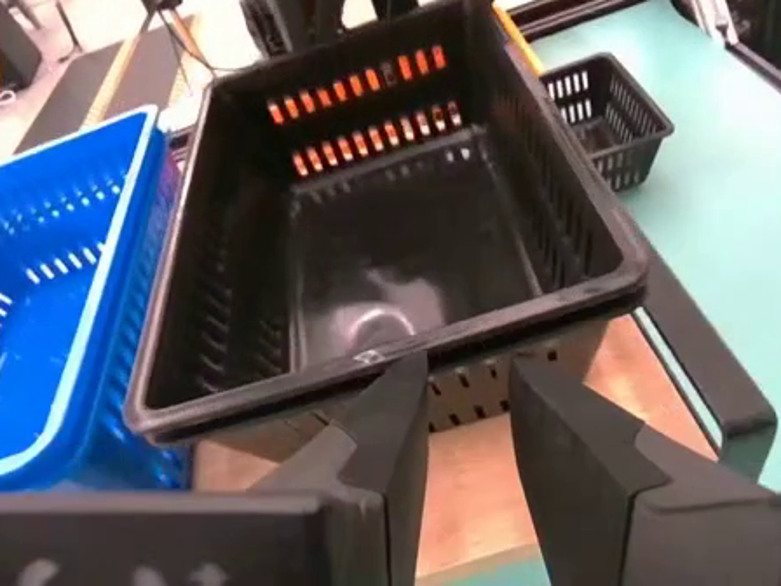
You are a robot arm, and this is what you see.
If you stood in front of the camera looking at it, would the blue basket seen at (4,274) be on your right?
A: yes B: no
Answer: A: yes
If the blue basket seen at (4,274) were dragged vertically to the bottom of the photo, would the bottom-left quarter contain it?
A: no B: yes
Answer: B: yes
